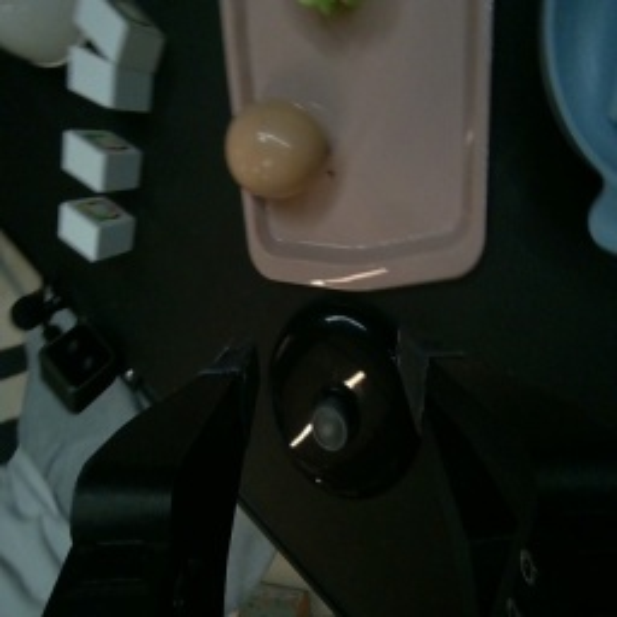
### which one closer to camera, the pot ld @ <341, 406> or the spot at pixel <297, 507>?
The pot ld @ <341, 406>.

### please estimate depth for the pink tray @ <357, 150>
9.6 inches.

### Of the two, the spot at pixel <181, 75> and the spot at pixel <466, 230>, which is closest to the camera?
The spot at pixel <466, 230>.

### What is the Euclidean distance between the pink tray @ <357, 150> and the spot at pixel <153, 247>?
7.4 inches.

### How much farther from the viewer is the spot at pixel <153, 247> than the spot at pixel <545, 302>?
4.1 inches.

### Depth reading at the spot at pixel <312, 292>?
10.8 inches.

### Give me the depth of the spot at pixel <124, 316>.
13.8 inches.

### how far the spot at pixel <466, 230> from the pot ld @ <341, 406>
4.5 inches.

